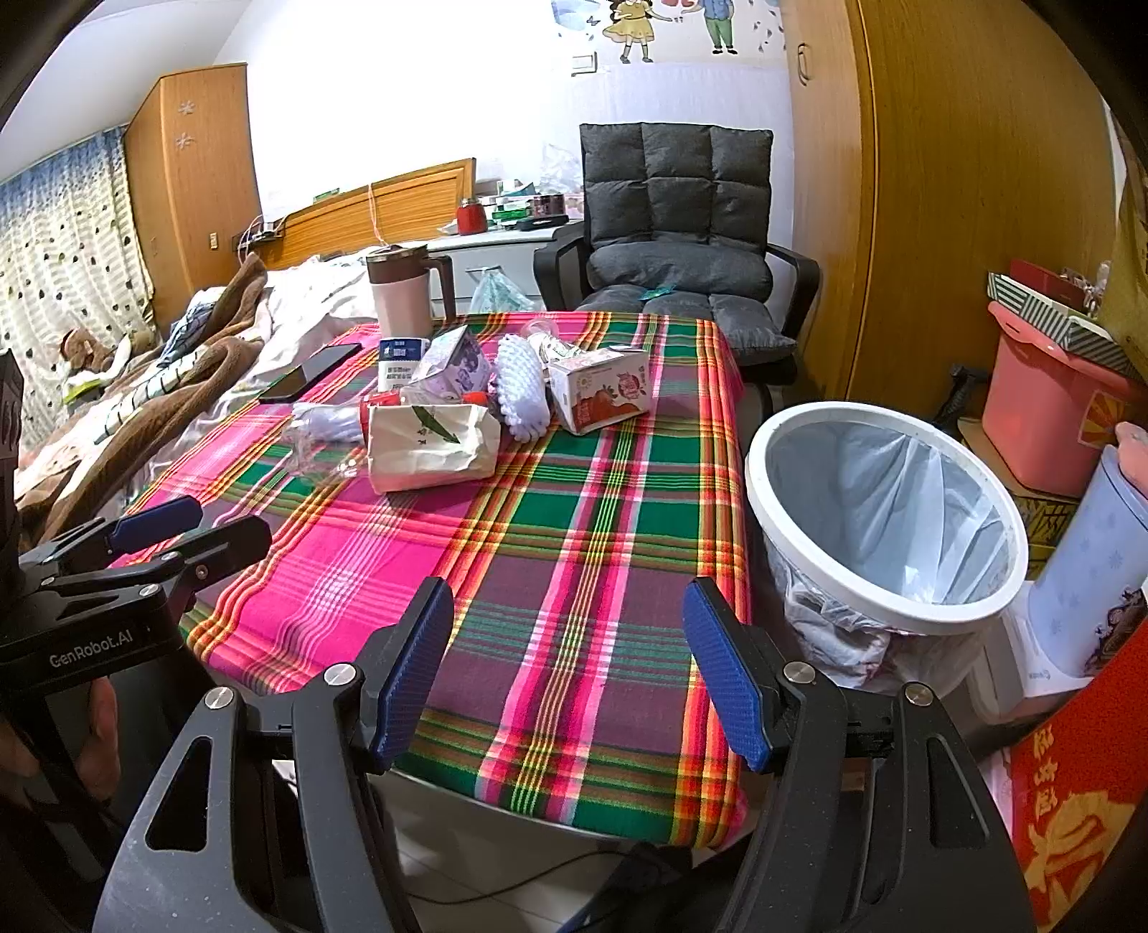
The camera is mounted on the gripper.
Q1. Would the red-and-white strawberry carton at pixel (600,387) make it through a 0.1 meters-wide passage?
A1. yes

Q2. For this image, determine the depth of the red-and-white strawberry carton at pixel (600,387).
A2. Maybe 32.8 centimeters.

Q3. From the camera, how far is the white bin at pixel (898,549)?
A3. It's roughly 33.2 centimeters from the lens.

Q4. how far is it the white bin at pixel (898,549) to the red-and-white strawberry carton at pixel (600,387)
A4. I'd say 32.8 centimeters.

